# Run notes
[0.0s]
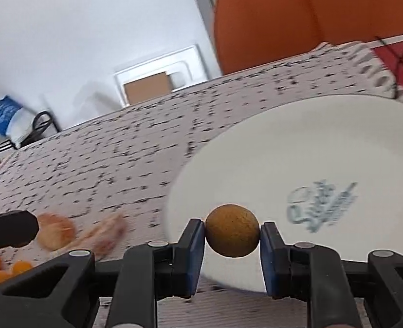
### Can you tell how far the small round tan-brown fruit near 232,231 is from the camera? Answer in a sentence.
The distance between the lens and the small round tan-brown fruit near 232,231 is 12.7 centimetres.

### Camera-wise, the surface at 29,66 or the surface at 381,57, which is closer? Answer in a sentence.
Looking at the surface at 29,66 and the surface at 381,57, what sits nearer the lens is the surface at 381,57.

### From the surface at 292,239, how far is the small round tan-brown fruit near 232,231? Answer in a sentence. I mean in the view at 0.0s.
The surface at 292,239 and the small round tan-brown fruit near 232,231 sit about 12.0 centimetres from each other.

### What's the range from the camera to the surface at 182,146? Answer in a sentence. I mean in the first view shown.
Measured from the camera, the surface at 182,146 is 40.4 centimetres away.

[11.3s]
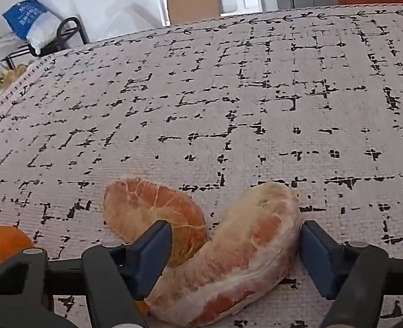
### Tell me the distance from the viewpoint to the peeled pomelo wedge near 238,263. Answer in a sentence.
The camera is separated from the peeled pomelo wedge near 238,263 by 13.8 centimetres.

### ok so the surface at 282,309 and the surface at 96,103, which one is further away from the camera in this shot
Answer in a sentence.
Between the surface at 282,309 and the surface at 96,103, the more distant from the lens is the surface at 96,103.

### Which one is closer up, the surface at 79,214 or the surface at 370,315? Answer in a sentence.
Of the surface at 370,315 and the surface at 79,214, the one nearer the lens is the surface at 370,315.

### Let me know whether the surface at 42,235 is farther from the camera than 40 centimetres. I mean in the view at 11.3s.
No

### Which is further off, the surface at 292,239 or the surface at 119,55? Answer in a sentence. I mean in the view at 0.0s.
Seen from the camera, of the surface at 292,239 and the surface at 119,55 the further one is the surface at 119,55.

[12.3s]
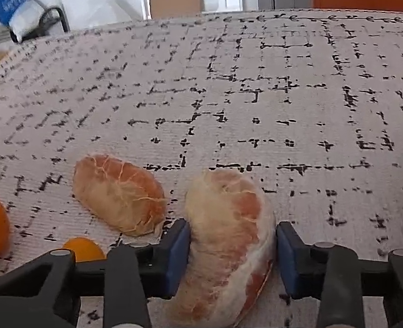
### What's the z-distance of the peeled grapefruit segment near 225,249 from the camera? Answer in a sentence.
The peeled grapefruit segment near 225,249 appears at a camera distance of 12.3 centimetres.

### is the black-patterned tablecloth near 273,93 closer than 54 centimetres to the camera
Yes

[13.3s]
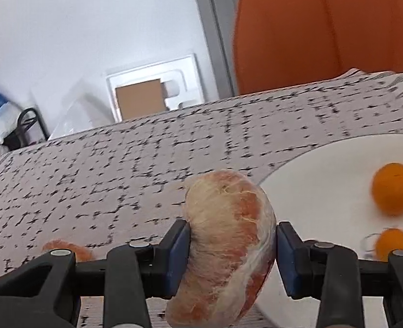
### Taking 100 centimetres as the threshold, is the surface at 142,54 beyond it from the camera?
Yes

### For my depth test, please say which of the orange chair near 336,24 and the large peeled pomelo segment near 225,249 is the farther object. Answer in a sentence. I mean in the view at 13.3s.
Of the two, the orange chair near 336,24 and the large peeled pomelo segment near 225,249, the farther is the orange chair.

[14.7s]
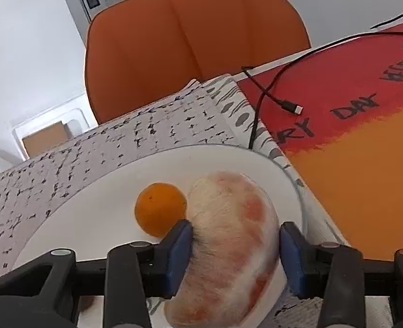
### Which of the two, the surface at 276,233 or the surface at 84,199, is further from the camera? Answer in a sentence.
Of the surface at 276,233 and the surface at 84,199, the camera is farther from the surface at 84,199.

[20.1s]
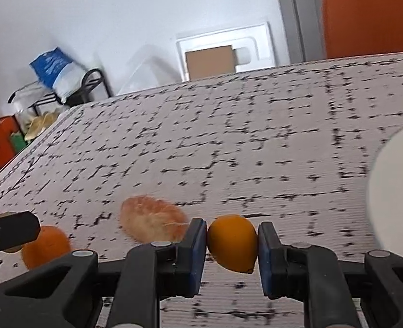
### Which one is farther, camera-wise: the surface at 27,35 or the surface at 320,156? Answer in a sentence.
Of the surface at 27,35 and the surface at 320,156, the one with the larger depth is the surface at 27,35.

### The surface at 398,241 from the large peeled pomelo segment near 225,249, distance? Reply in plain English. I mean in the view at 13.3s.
Straight-line distance, the surface at 398,241 to the large peeled pomelo segment near 225,249: 14.0 centimetres.

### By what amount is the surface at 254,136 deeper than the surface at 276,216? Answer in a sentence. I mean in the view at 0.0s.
Subtracting the depth of the surface at 276,216 from that of the surface at 254,136 gives 5.7 centimetres.

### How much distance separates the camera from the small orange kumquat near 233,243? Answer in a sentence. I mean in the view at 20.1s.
The camera's distance to the small orange kumquat near 233,243 comes out to 12.2 centimetres.

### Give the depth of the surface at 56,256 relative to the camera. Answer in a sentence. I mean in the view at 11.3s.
From the lens, the surface at 56,256 is about 19.4 centimetres away.

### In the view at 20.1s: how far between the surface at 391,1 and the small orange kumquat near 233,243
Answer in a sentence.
Measured point to point, the surface at 391,1 and the small orange kumquat near 233,243 are 68.5 centimetres apart.

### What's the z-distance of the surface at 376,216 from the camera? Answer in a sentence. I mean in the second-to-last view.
The surface at 376,216 has a depth from the camera of 21.4 centimetres.

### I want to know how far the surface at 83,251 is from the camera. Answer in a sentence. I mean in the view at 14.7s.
The camera sees the surface at 83,251 at a depth of 26.3 centimetres.

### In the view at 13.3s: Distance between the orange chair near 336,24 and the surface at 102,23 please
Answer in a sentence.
From the orange chair near 336,24 to the surface at 102,23 it is 126.6 centimetres.

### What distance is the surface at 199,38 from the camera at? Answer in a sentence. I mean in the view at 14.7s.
The surface at 199,38 lies at roughly 75.9 centimetres from the camera.

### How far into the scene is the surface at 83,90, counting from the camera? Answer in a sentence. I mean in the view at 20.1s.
From the lens, the surface at 83,90 is about 178.3 centimetres away.

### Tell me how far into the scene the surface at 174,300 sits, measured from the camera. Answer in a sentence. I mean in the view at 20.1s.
Measured from the camera, the surface at 174,300 is 21.5 centimetres away.

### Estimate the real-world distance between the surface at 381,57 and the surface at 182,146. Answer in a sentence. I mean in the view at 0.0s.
Measured in 3D, the distance from the surface at 381,57 to the surface at 182,146 is 27.2 centimetres.

